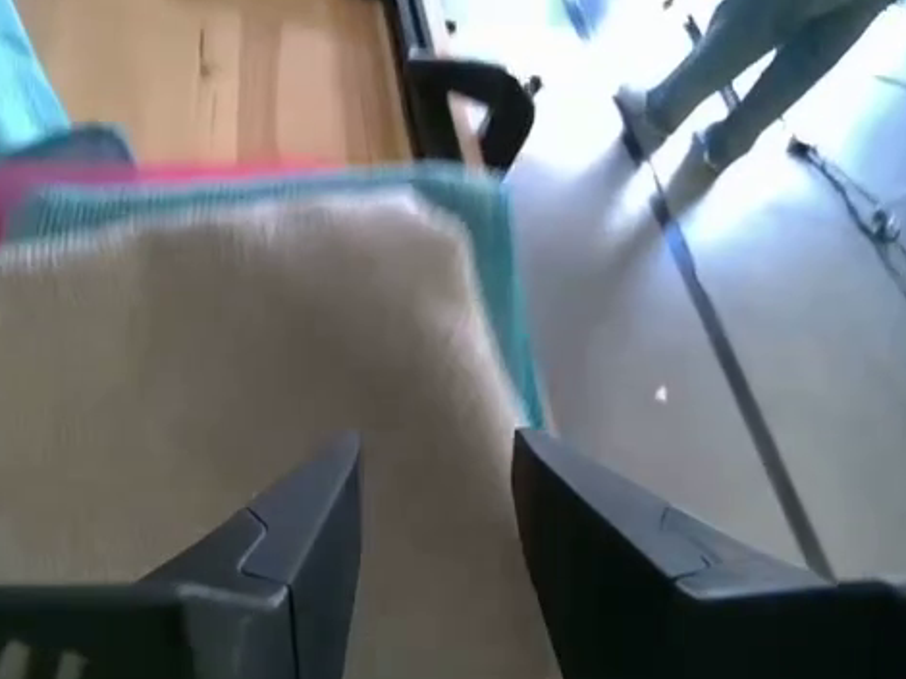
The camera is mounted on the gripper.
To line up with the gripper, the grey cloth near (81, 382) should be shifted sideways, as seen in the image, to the right.
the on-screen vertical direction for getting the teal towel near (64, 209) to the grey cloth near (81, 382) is down
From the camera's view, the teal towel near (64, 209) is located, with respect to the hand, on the left.
